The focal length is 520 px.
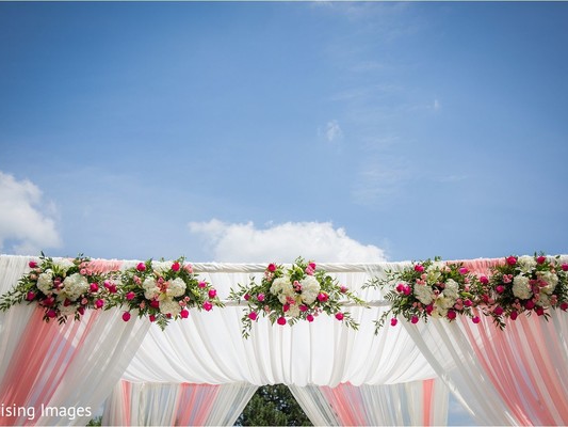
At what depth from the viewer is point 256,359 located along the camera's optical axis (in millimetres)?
5502

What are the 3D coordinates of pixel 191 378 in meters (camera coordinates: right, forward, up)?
(-1.05, 5.90, -1.87)

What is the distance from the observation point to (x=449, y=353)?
4.90m

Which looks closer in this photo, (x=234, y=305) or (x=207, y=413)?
(x=234, y=305)

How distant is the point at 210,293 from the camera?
4921mm

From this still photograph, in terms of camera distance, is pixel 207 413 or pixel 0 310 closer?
pixel 0 310

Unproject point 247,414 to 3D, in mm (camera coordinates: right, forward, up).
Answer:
(-769, 11016, -4273)

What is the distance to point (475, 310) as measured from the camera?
4.96 meters

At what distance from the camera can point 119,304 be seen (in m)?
4.94

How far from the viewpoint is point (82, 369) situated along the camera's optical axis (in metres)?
4.81

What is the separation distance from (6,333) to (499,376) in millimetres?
4591

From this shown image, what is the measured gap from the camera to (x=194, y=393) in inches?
249

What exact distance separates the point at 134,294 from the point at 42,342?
98 cm

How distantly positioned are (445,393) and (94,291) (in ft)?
14.5

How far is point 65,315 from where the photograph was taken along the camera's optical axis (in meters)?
4.94

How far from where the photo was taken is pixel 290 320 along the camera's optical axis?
4.90 metres

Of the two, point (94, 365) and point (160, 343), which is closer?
point (94, 365)

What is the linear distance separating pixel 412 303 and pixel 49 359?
344 centimetres

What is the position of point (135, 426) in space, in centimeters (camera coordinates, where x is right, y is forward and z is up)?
(-181, 636, -260)

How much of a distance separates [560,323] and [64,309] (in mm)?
4708

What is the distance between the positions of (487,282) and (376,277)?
3.49 ft
